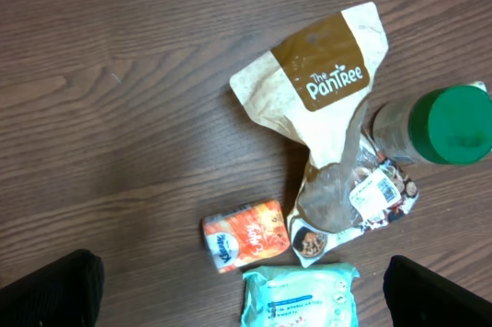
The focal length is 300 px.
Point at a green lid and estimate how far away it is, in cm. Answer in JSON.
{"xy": [455, 115], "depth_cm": 24.1}
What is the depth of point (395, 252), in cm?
33.0
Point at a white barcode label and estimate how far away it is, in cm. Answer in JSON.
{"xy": [375, 195], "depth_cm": 29.5}
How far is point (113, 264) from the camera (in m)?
0.295
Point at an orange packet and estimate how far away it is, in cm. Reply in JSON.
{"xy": [245, 231], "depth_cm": 28.3}
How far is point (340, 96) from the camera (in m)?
0.240
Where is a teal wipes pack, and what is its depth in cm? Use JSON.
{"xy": [298, 296], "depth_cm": 29.3}
